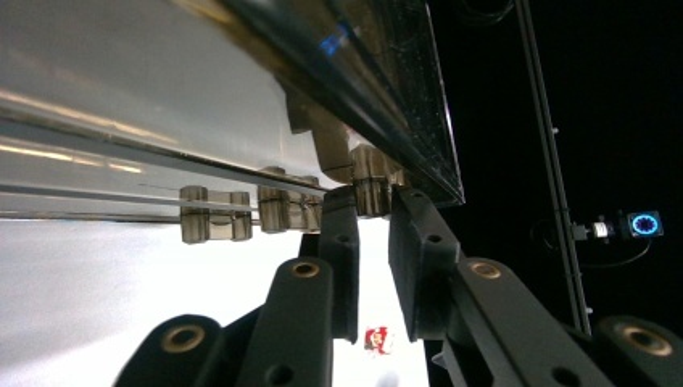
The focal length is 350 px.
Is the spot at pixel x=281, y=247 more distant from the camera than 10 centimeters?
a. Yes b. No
a
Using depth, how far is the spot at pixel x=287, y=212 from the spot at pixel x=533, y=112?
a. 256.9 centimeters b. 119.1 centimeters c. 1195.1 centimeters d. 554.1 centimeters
b
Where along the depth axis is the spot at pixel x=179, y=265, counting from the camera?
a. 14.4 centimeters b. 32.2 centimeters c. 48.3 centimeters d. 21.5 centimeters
a
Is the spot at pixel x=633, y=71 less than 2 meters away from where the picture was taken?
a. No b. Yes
b
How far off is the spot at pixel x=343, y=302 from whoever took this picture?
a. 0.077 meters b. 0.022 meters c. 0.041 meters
a
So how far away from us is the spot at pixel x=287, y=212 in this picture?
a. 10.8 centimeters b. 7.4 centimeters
a
